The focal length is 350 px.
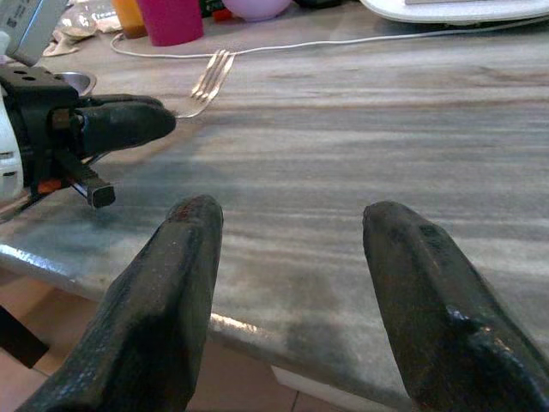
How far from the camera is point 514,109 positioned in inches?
8.56

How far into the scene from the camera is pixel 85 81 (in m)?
0.324

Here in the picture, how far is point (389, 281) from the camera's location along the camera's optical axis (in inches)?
3.33

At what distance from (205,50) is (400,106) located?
0.997ft

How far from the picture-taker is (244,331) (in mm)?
127

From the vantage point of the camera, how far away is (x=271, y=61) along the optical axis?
1.220 feet

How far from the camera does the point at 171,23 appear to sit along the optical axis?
1.609ft

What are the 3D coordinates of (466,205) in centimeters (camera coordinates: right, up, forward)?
(8.8, -0.2, 15.7)

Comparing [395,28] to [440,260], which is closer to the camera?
[440,260]

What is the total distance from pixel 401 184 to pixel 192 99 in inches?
8.49

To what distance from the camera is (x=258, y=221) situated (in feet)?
0.562

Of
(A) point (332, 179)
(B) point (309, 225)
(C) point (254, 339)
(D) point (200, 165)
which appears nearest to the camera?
(C) point (254, 339)

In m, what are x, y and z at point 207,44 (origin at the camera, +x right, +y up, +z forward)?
(-0.090, 0.217, 0.483)

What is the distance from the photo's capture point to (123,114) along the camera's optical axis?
0.195m

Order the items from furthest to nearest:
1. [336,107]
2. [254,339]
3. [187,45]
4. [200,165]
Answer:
[187,45]
[336,107]
[200,165]
[254,339]

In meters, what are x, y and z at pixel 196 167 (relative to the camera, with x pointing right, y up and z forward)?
(-0.048, 0.021, 0.222)

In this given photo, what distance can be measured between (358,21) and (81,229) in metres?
0.416

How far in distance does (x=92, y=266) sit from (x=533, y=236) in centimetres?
19.3

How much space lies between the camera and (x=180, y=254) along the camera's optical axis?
6.8 centimetres

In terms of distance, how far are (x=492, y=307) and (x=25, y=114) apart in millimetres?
193

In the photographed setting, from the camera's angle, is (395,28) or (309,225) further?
(395,28)

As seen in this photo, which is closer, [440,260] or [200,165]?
[440,260]

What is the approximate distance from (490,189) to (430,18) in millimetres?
268
